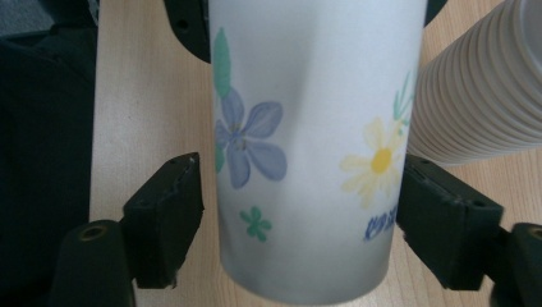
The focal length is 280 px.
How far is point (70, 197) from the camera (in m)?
0.232
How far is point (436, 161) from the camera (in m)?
0.192
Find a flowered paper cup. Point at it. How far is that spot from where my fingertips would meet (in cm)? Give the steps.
Where the fingertips would meet: pixel (292, 169), depth: about 11.2 cm
Flowered paper cup: pixel (315, 59), depth: about 5.1 cm
Ahead = object depth - fingertip depth = 5.1 - 11.2 = -6.1 cm
Right of the fingertips: about -0.1 cm
Down from the fingertips: about -2.4 cm
Total distance = sqrt(ahead^2 + right^2 + down^2) = sqrt((-6.1)^2 + (-0.1)^2 + (-2.4)^2) = 6.6 cm
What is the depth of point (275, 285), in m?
0.067
